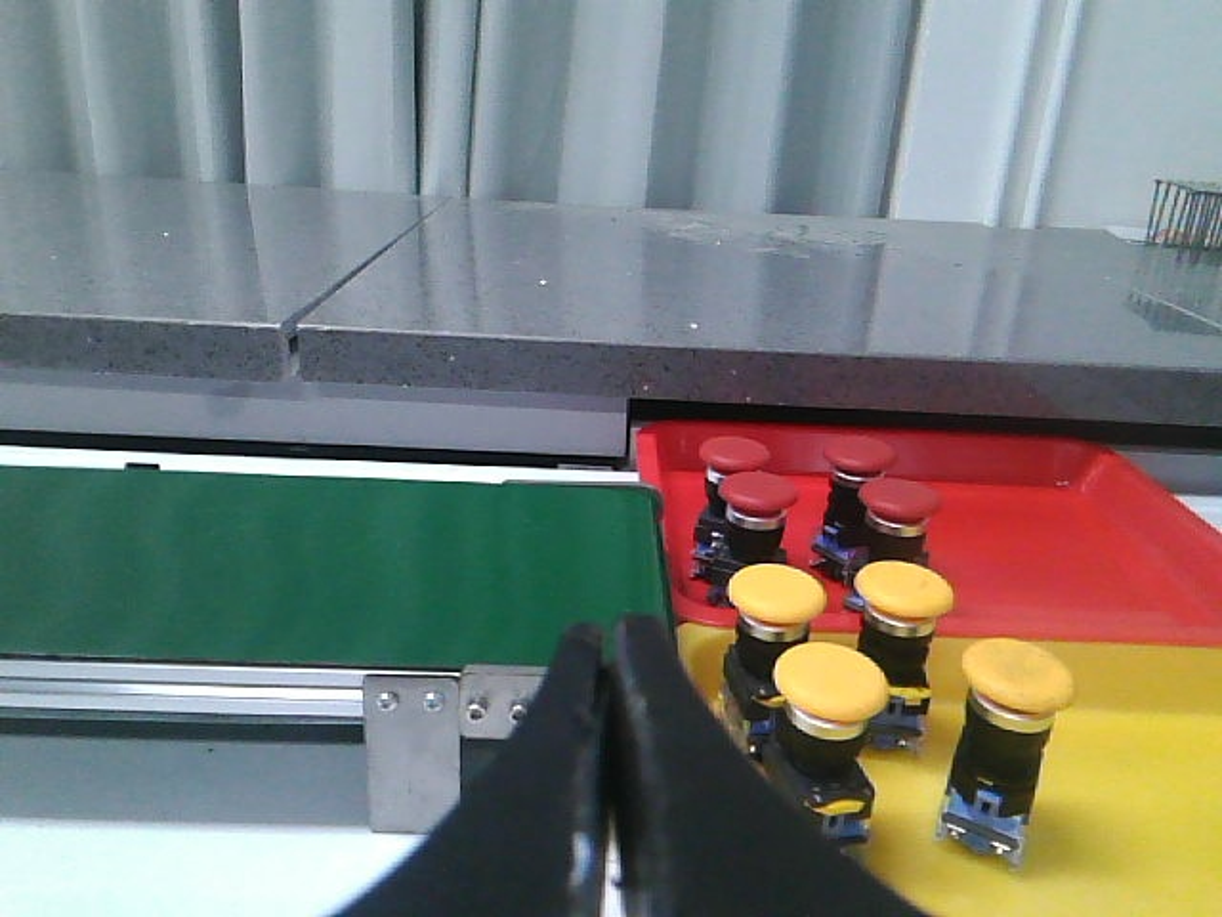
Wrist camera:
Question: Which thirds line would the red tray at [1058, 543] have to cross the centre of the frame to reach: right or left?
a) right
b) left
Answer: b)

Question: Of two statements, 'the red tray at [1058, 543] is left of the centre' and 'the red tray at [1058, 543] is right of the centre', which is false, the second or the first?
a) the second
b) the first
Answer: b)

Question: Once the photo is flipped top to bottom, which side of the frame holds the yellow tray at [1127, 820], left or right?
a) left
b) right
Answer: b)

